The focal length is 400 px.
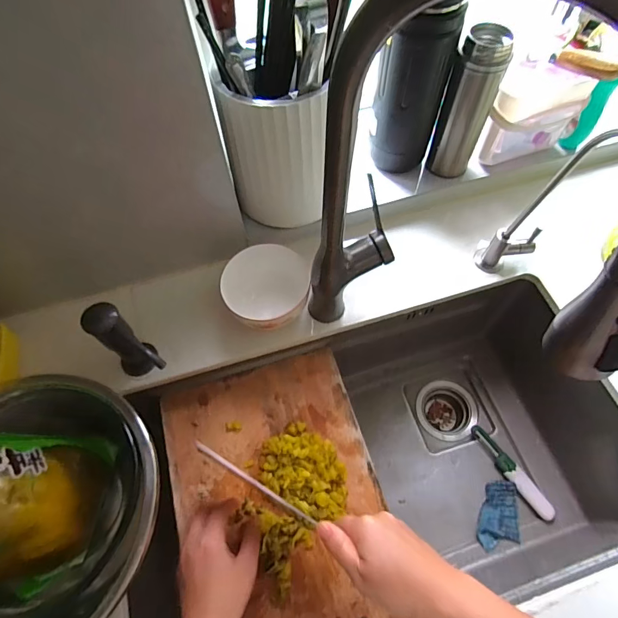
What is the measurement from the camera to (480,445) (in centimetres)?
66.4

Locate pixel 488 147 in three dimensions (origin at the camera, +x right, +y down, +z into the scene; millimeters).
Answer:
(265, -238, 592)

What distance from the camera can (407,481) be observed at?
648 millimetres

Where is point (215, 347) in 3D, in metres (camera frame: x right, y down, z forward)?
(-0.125, 0.051, 0.533)

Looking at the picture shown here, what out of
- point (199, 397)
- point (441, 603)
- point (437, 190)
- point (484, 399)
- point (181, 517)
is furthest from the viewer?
point (484, 399)

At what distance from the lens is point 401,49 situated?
1.517 feet

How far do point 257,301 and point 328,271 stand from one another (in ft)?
0.447

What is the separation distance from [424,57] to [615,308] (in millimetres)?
368

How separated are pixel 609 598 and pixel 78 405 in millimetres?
699

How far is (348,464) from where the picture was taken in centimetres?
50.9

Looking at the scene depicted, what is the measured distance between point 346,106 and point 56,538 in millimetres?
447

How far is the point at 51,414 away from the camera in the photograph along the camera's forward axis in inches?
18.94

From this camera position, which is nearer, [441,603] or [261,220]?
[441,603]

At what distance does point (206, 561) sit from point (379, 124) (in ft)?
1.862

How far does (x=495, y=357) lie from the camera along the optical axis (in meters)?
0.722

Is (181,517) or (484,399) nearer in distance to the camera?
(181,517)

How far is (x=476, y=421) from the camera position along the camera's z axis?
0.693 m

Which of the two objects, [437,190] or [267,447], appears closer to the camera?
[267,447]

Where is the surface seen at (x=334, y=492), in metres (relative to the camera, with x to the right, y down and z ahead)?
(0.031, 0.223, 0.488)

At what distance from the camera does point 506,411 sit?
690 mm

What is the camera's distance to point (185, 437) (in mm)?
528

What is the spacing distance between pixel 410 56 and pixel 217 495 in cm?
57.4

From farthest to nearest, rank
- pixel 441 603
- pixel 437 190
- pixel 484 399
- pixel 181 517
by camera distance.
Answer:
pixel 484 399
pixel 437 190
pixel 181 517
pixel 441 603
